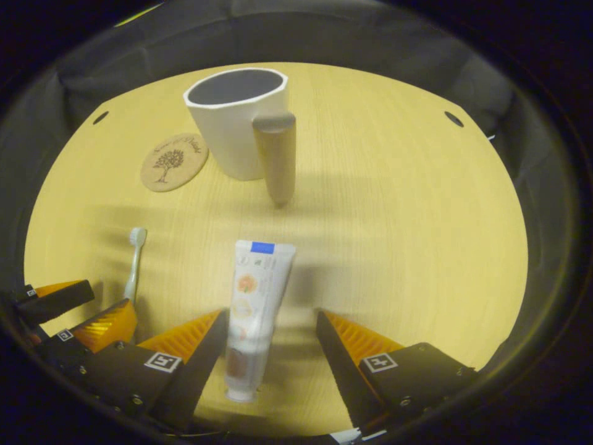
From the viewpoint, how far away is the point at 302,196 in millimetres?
170

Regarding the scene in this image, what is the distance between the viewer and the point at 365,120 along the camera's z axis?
21.0 cm

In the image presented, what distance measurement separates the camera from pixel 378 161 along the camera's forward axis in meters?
0.19

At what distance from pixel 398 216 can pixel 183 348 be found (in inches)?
7.64

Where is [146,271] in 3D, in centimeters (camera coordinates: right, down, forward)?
(-13.2, 4.7, 14.0)

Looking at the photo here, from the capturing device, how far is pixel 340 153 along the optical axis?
0.19 metres

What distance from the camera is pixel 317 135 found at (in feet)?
0.64

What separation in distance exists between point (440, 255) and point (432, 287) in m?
0.04

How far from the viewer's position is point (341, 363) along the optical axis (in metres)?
0.08

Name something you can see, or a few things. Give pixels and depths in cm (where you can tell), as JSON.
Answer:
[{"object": "light wooden table", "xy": [403, 247], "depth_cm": 16.0}, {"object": "round cork coaster", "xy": [174, 162], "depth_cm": 17.5}, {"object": "white toothpaste tube", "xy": [254, 309]}]

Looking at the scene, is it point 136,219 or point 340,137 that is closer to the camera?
point 136,219

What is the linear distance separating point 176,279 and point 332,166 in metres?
0.18

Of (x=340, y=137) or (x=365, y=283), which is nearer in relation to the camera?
(x=365, y=283)

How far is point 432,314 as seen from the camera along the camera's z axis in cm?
14.2

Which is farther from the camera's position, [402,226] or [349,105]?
[349,105]

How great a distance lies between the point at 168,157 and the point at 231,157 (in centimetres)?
10.2

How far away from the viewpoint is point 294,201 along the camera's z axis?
16.8 cm

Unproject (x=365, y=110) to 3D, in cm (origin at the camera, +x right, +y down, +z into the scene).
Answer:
(9.6, -16.7, 21.9)
